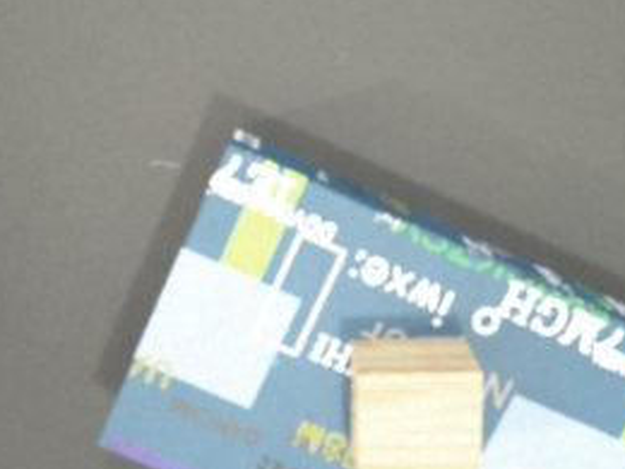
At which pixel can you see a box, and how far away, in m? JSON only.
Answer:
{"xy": [282, 381], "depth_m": 0.377}

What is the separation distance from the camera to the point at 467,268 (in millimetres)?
371

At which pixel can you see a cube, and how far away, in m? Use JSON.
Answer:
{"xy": [417, 412], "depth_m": 0.340}

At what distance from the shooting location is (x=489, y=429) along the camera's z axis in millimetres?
383

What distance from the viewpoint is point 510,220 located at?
41.9 centimetres

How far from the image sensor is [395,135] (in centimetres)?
41.2

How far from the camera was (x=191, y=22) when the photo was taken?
40.2 cm
